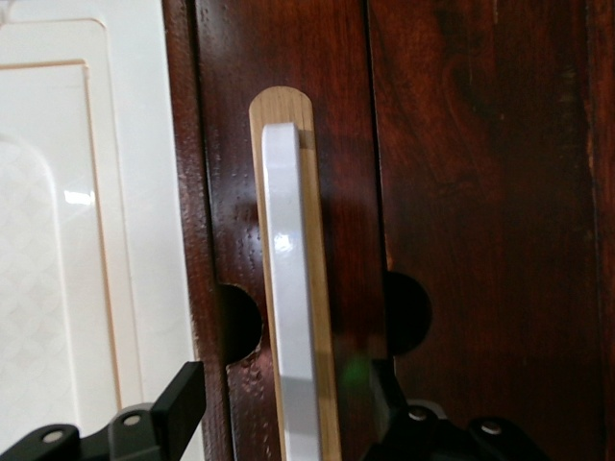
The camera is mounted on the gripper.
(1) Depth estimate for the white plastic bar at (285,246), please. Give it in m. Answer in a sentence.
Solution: The camera is separated from the white plastic bar at (285,246) by 0.14 m.
